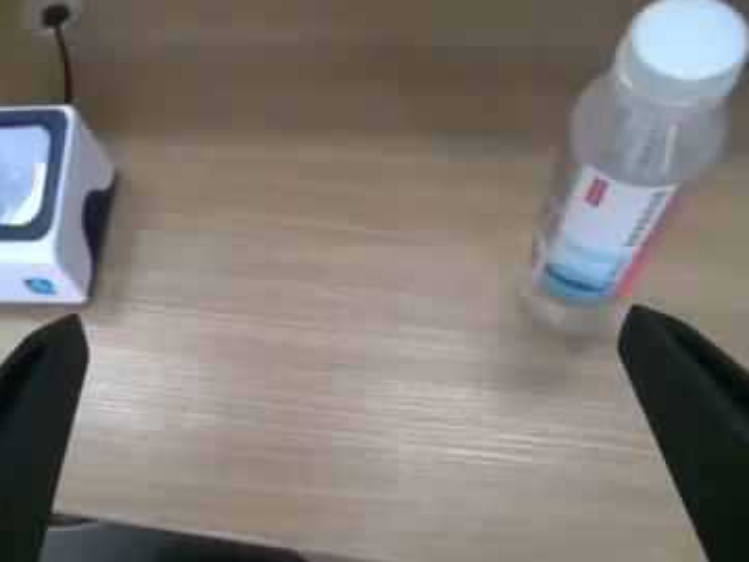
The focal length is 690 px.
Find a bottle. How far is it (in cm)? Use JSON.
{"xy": [647, 118], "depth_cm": 24.2}
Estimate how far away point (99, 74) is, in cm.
53.3
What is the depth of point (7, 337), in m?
0.454
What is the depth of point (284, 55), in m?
0.516
